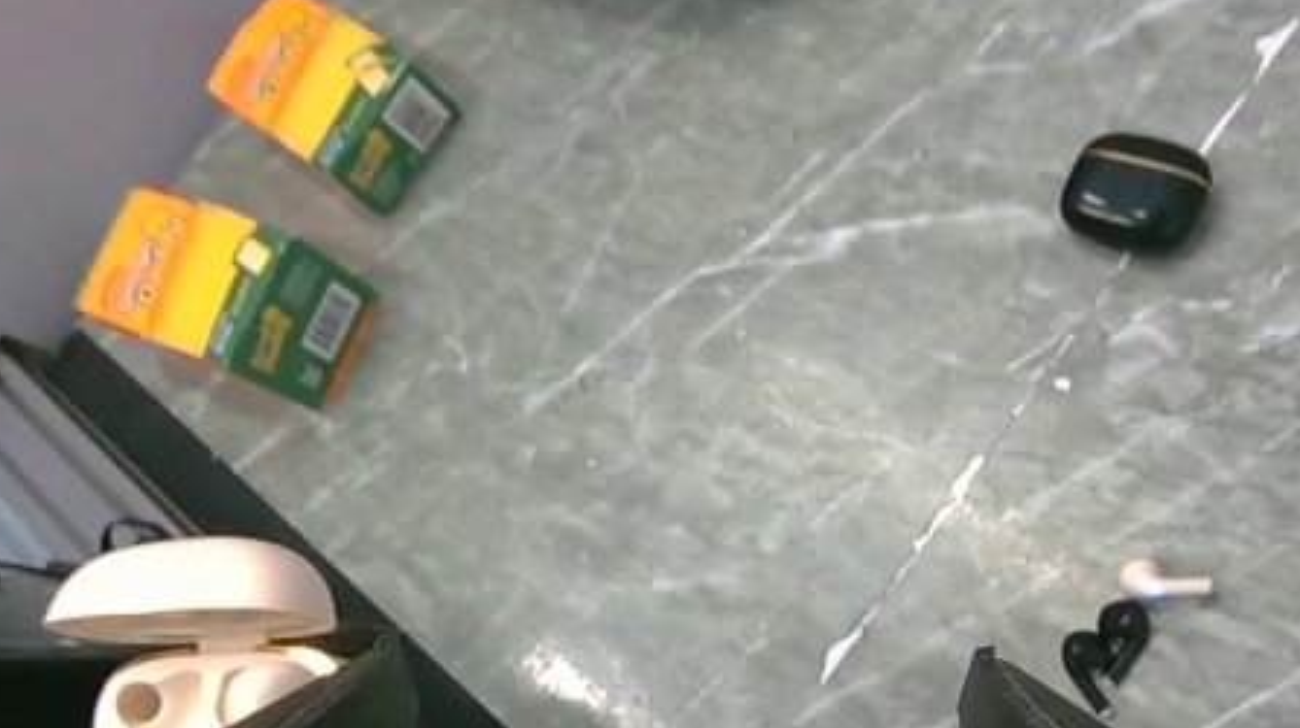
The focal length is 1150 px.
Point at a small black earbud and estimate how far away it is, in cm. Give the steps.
Location: (1123, 624)
Opposite edges: (1123, 601), (1123, 679)
Span in the image = 679 - 601 = 78 px
True span ≈ 2.9 cm
Depth = focal length * true span / span in the image = 1150 * 2.9 / 78 = 42.8 cm
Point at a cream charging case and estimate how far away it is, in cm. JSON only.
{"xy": [217, 601], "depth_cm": 18.1}
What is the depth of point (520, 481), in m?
0.539
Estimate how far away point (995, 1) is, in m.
0.506
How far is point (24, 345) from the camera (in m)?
0.702
